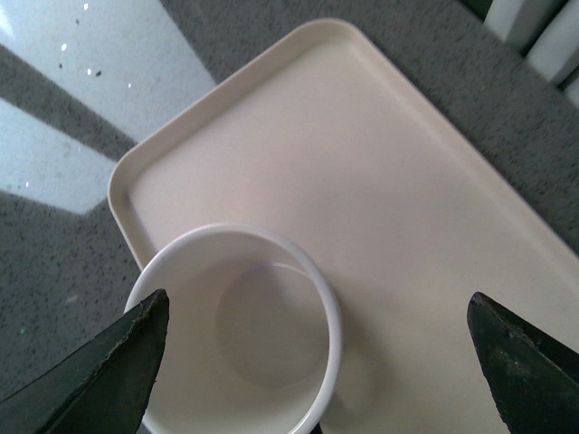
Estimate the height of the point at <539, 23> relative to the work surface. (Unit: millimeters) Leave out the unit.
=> 22
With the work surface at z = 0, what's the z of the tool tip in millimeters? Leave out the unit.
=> 126
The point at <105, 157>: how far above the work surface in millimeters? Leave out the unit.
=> 0
